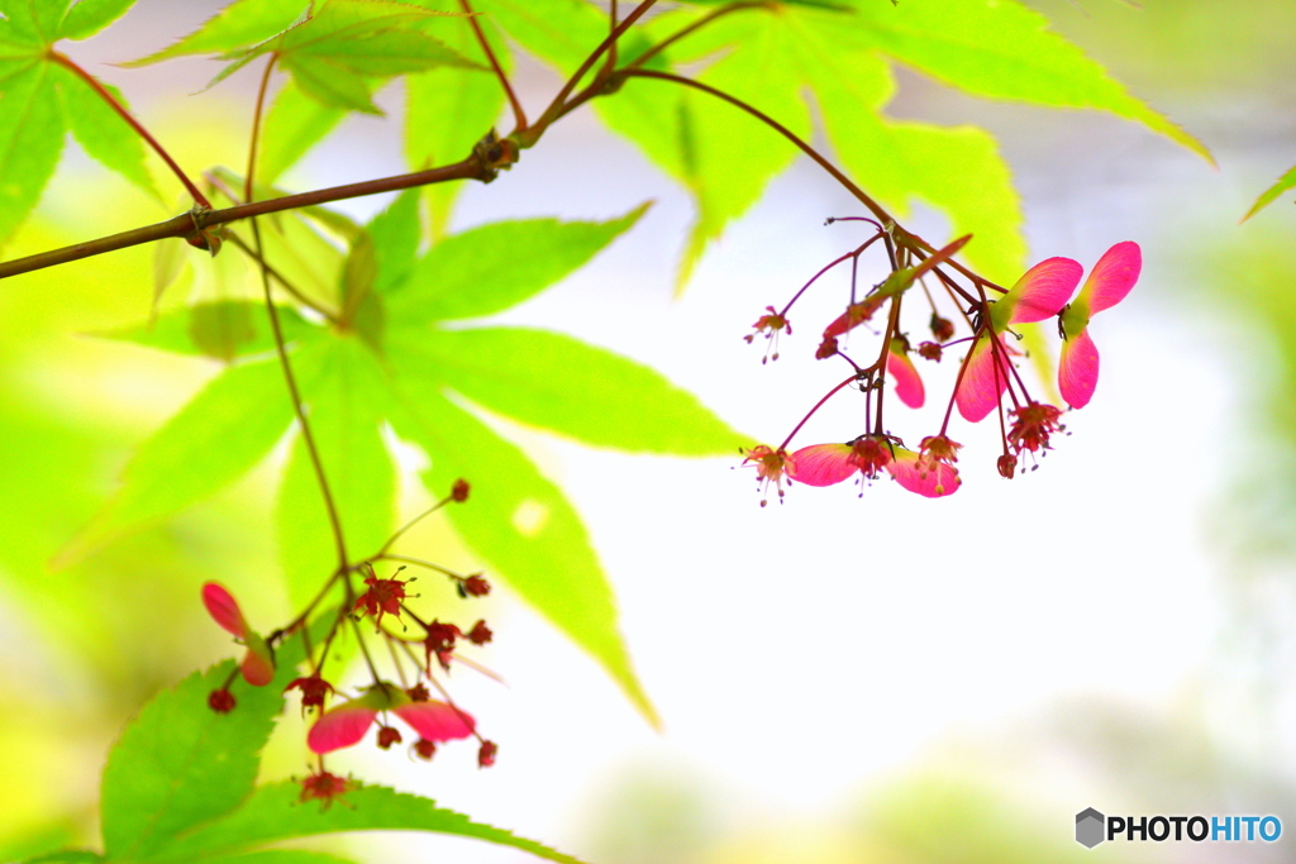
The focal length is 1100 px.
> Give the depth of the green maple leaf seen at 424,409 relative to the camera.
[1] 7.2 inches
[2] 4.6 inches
2
